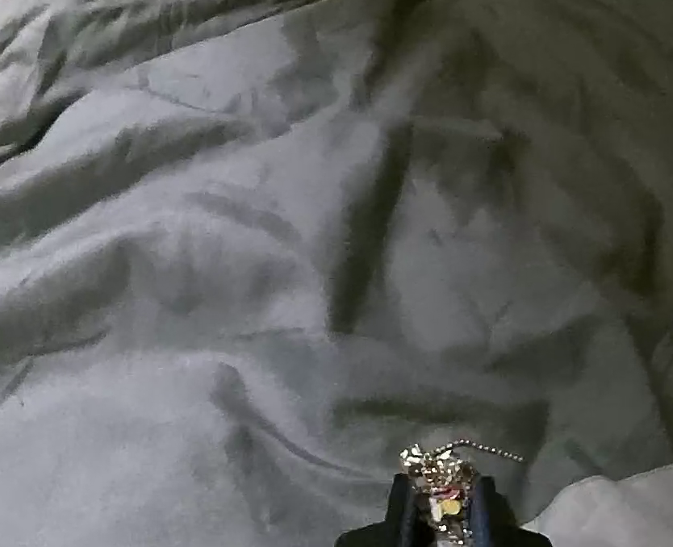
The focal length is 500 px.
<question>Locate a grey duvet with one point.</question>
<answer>column 209, row 243</answer>
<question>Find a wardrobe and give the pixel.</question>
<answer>Not found.</answer>
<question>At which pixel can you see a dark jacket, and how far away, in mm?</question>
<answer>No dark jacket in view.</answer>
